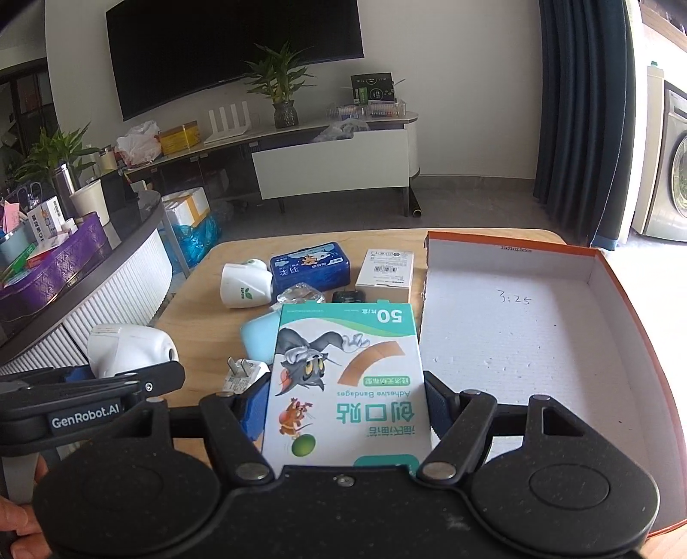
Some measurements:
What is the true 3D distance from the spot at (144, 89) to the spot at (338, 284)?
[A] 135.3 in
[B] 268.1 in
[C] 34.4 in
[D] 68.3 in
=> D
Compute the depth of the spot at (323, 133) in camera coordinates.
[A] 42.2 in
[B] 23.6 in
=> A
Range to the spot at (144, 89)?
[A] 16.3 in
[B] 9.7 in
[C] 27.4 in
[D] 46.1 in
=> D
